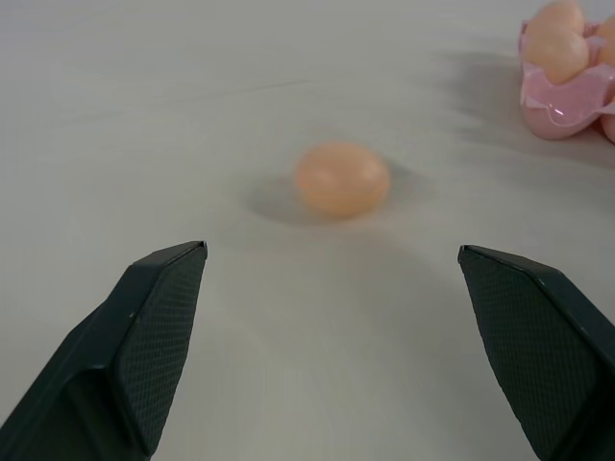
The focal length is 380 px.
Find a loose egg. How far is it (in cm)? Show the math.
Position in the image: (343, 179)
Edges: (294, 180), (389, 180)
Apparent span = 389 − 294 = 95 px
True span ≈ 4.9 cm
Distance = focal length × true span / apparent span = 380 × 4.9 / 95 = 19.6 cm
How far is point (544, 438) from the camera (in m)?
0.067
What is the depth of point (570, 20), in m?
0.259
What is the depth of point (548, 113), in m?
0.250
